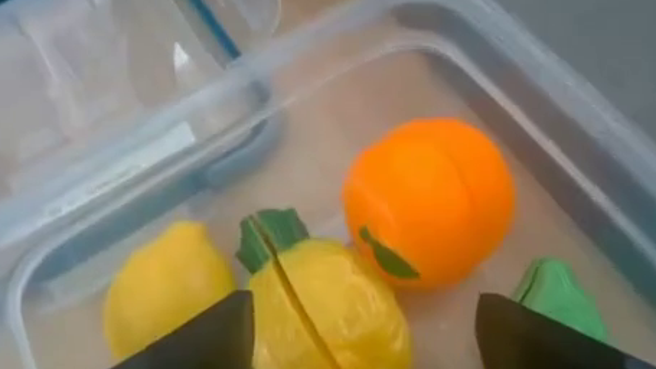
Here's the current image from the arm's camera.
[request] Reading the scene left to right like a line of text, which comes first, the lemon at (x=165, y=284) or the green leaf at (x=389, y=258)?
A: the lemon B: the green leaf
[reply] A
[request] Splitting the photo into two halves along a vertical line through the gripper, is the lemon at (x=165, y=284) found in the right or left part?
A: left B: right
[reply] A
